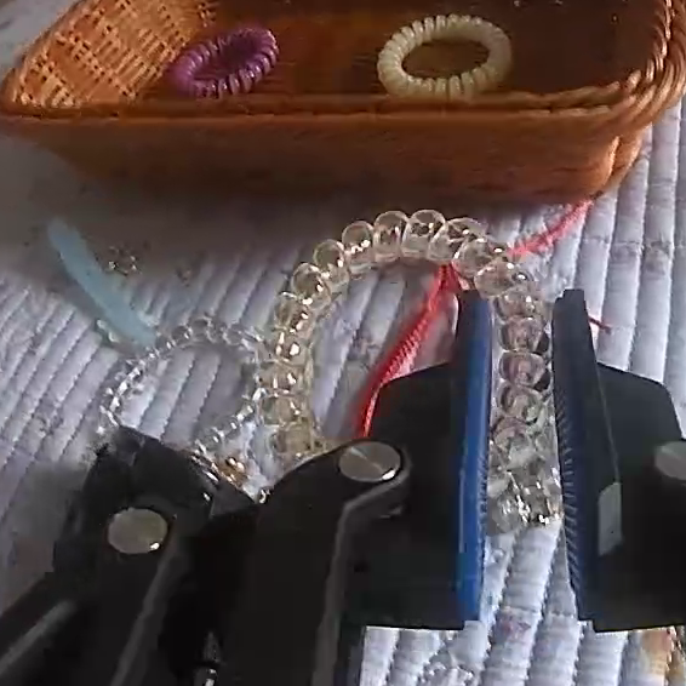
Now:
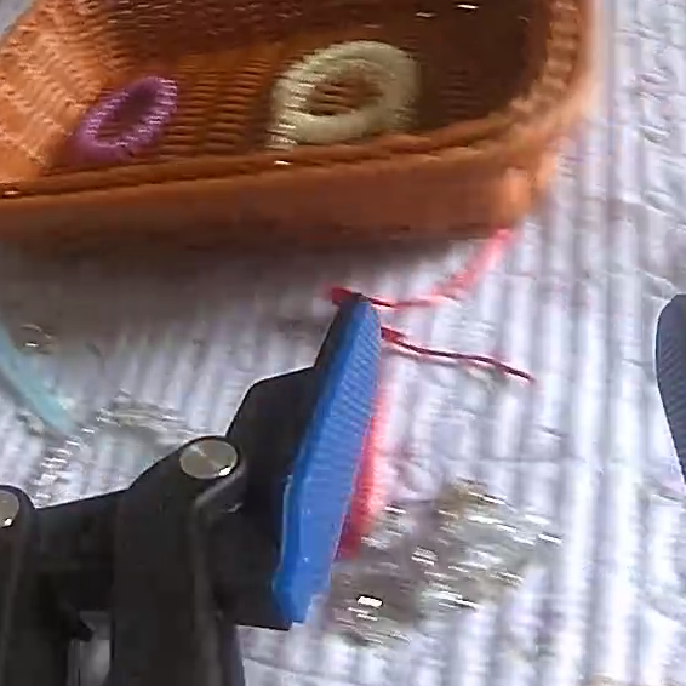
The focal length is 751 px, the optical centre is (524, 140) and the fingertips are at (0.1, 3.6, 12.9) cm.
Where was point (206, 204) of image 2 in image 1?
[310, 142]
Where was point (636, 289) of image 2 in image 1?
out of view
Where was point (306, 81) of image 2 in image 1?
[406, 46]
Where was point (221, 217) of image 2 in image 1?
[320, 157]
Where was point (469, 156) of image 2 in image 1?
[583, 118]
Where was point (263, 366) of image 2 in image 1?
[353, 298]
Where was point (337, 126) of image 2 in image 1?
[441, 86]
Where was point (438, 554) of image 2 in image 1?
[515, 474]
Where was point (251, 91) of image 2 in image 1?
[349, 50]
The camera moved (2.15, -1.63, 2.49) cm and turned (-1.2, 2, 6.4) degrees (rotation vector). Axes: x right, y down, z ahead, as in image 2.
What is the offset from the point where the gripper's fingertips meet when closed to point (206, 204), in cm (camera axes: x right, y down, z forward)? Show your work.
In image 1: (310, 142)
Lens distortion: too large to triangulate
Depth ≈ 19.2 cm
Right of the camera ≈ -8.7 cm
Down from the camera ≈ 1.7 cm
Offset = (right, down, depth) - fingertips = (-8.7, 1.7, 19.2) - (0.1, 3.6, 12.9) = (-8.8, -1.9, 6.3) cm
Is that point where the fingertips would close? no
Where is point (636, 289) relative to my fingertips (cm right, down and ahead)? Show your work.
In image 1: out of view, so can't triangulate
Depth ≈ 21.9 cm
Right of the camera = (x - centre x) * depth / focal length = (636 - 524) * 21.9 / 751 = 3.3 cm
Down from the camera = (y - centre y) * depth / focal length = (289 - 140) * 21.9 / 751 = 4.3 cm
Offset = (right, down, depth) - fingertips = (3.3, 4.3, 21.9) - (0.1, 3.6, 12.9) = (3.2, 0.7, 9.0) cm
Is that point where the fingertips would close? no
